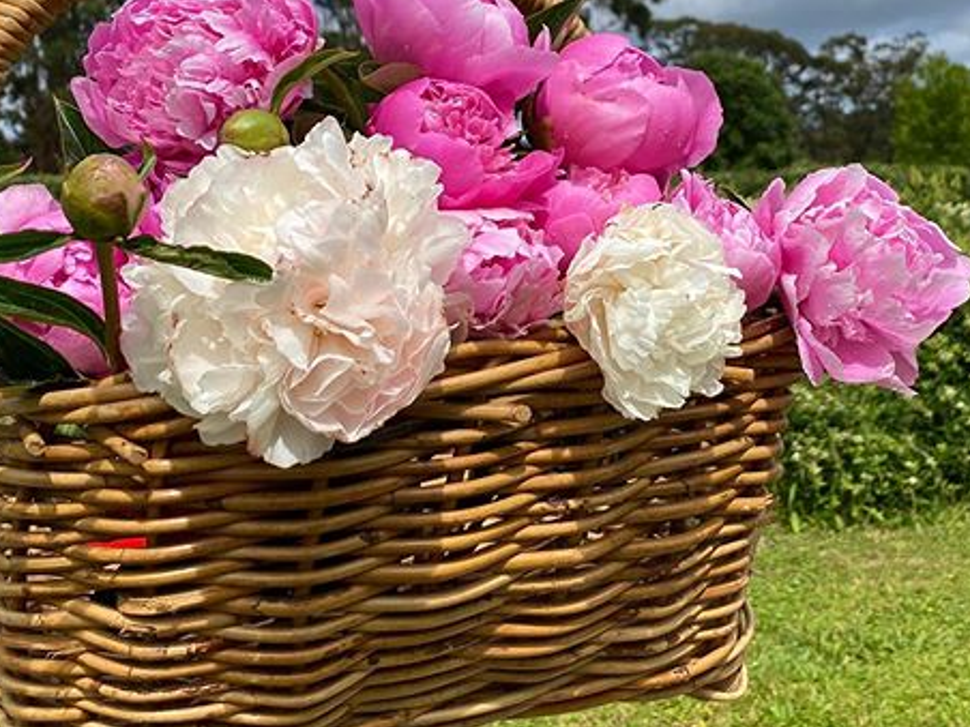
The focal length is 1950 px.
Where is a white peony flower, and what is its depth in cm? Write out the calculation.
Pixel: (312, 305)
Edge pixels: (183, 412), (428, 164)
Size in pixels = √((428 - 183)² + (412 - 164)²) = 349 px
True size ≈ 13.7 cm
Depth = focal length · true size / size in pixels = 1950 · 13.7 / 349 = 76.5 cm
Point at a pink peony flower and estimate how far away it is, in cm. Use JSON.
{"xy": [194, 58], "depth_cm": 85.9}
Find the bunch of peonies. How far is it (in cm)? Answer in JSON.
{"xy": [456, 215], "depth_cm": 81.4}
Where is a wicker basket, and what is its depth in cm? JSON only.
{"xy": [331, 550], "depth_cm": 79.4}
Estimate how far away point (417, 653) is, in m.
0.835
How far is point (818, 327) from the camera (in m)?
0.904
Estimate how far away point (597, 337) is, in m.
0.823
